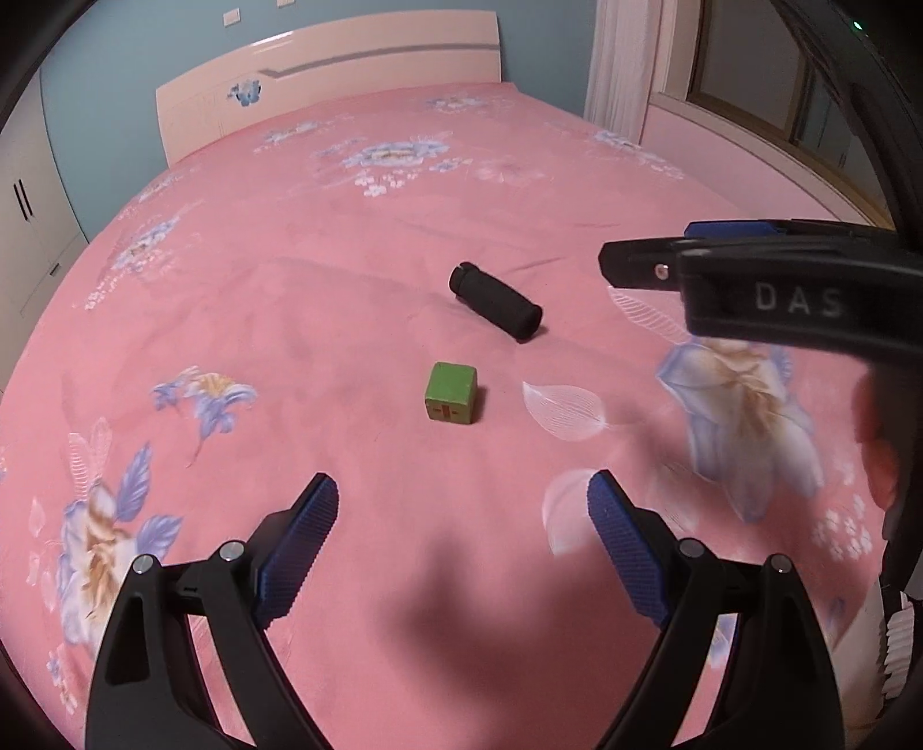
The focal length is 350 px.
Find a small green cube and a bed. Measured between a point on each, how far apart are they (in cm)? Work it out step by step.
Small green cube: pixel (451, 394), depth ≈ 22.3 cm
Bed: pixel (289, 300), depth ≈ 31.7 cm
Difference across the image ≈ 19.1 cm
Depth difference = 31.7 - 22.3 = 9.4 cm
Distance = sqrt(difference across the image^2 + depth difference^2) = sqrt(19.1^2 + 9.4^2) = 21.3 cm
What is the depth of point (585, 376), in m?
0.26
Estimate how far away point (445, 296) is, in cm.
31.6
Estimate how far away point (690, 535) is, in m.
0.17
